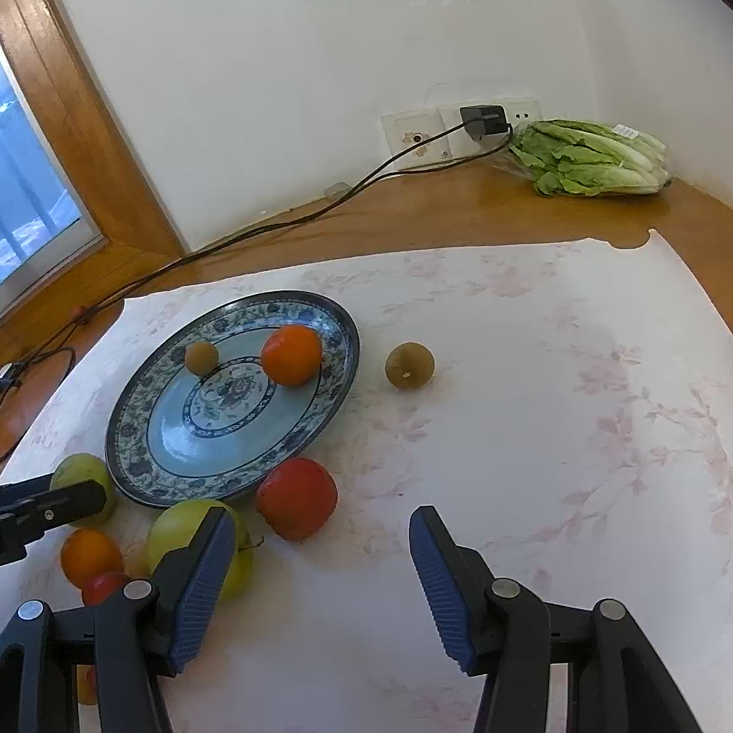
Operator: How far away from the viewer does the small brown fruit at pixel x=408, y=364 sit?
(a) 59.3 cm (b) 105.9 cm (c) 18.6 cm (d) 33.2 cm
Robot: (c)
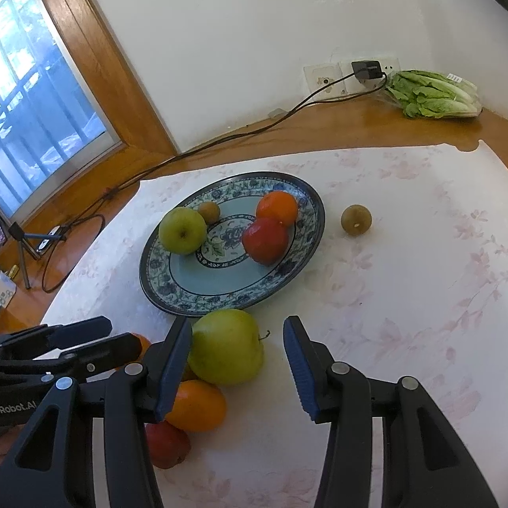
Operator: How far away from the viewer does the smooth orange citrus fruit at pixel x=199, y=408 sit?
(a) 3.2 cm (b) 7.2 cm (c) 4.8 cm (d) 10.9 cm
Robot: (d)
